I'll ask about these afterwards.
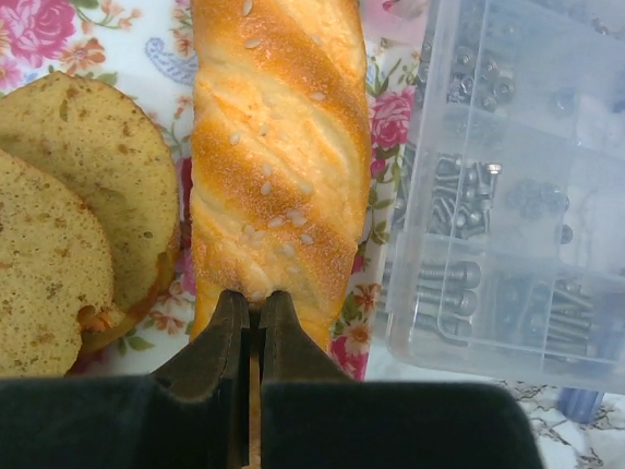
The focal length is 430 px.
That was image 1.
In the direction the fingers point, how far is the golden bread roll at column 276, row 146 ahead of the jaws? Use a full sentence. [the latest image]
The forward offset of the golden bread roll at column 276, row 146 from the gripper's fingertips along the approach axis is 26 mm.

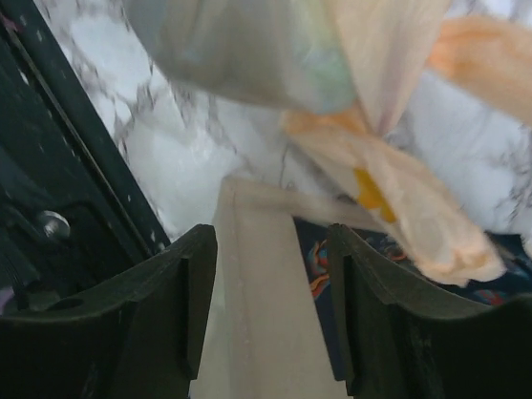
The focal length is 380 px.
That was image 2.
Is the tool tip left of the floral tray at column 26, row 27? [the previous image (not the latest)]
nope

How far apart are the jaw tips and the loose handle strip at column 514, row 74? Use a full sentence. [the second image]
From the fingertips, the distance to the loose handle strip at column 514, row 74 comes to 126 mm.

